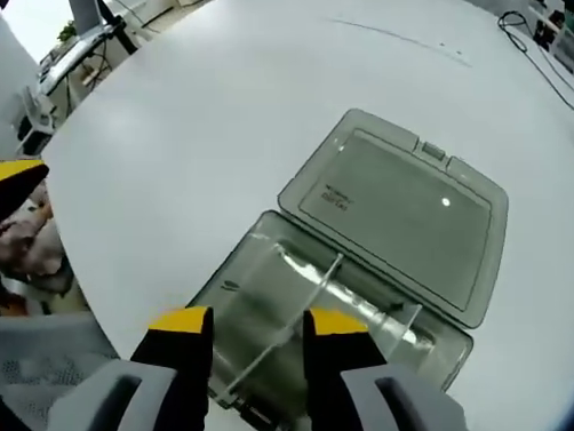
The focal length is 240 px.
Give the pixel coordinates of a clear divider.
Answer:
(286, 335)

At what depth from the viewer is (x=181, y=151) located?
0.812ft

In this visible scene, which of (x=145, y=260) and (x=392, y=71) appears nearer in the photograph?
(x=145, y=260)

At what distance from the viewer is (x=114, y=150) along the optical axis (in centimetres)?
27.7

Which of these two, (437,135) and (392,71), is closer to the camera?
(437,135)

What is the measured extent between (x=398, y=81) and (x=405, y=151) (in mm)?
137

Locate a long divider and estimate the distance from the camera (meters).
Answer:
[323,287], 0.168 meters

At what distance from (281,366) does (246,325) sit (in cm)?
4.2

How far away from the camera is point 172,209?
0.716 ft

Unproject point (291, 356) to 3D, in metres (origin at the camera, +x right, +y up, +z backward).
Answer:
(0.005, -0.101, -0.153)

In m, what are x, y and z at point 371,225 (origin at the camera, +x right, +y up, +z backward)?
(0.056, -0.007, -0.155)

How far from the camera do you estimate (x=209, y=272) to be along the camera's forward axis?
0.188 m

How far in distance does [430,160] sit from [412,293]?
10.7 cm

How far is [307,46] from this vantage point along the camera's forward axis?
11.71 inches

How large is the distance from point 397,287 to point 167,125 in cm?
30.9

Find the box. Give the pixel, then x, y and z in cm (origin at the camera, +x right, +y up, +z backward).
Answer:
(236, 277), at (-3.5, -4.3, -16.1)

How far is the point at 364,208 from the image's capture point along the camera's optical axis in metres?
0.161

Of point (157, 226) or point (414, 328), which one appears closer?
point (414, 328)

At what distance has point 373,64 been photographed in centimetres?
26.1

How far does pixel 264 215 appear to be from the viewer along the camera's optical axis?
0.151m
